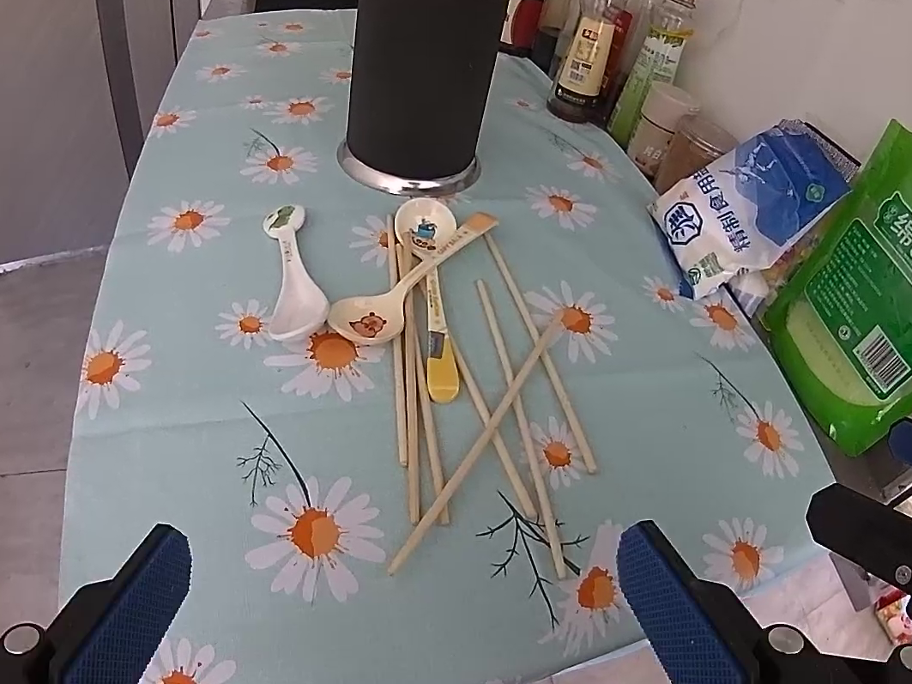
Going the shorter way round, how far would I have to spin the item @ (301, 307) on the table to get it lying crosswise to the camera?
Approx. 75°
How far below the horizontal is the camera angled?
Approx. 48°
